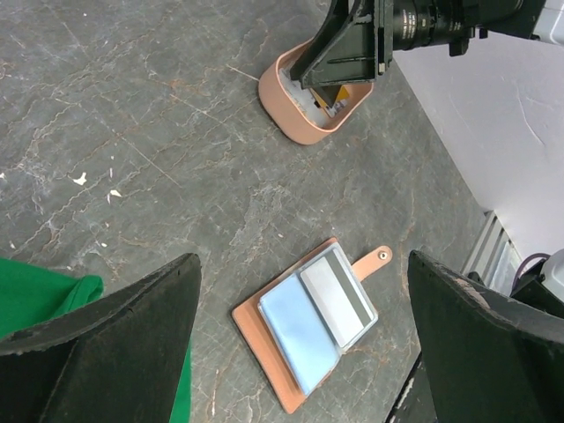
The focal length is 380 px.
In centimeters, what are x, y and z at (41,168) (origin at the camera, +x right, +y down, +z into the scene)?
(-16.9, -3.0, 27.8)

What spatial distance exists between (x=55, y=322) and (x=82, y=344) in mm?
18

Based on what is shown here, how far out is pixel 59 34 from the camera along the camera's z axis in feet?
1.047

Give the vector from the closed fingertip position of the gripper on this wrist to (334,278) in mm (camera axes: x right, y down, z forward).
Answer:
(46, 49, 237)

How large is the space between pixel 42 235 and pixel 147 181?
0.086 metres

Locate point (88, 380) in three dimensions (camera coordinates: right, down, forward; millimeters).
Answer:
(-37, 32, 75)

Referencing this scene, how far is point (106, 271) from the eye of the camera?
281mm

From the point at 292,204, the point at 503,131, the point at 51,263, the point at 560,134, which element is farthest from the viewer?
the point at 503,131

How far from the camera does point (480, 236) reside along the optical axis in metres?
0.675

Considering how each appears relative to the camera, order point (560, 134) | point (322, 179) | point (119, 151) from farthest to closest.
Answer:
point (560, 134) > point (322, 179) > point (119, 151)

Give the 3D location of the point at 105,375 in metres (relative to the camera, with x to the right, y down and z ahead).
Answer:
(-0.036, 0.034, 0.081)

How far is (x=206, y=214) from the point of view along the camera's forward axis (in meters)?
0.346

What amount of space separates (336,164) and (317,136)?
0.192 ft

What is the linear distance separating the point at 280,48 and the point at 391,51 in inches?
6.13

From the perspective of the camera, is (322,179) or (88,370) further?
(322,179)

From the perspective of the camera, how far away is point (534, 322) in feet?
0.248

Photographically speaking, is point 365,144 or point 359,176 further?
point 365,144

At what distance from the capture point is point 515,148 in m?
0.671

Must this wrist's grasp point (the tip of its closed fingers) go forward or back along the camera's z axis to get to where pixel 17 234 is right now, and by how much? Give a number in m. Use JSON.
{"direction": "forward", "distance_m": 0.108}

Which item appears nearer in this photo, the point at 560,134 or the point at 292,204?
the point at 292,204

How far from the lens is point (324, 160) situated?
0.472m

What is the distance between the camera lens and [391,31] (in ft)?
1.275

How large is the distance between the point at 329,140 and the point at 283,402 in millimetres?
310

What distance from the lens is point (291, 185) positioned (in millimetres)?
423

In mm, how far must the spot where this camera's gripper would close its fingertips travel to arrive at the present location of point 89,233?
198

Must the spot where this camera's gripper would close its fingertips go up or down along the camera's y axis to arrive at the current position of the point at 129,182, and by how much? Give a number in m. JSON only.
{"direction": "up", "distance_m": 0.042}

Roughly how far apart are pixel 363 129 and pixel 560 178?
39.7 centimetres
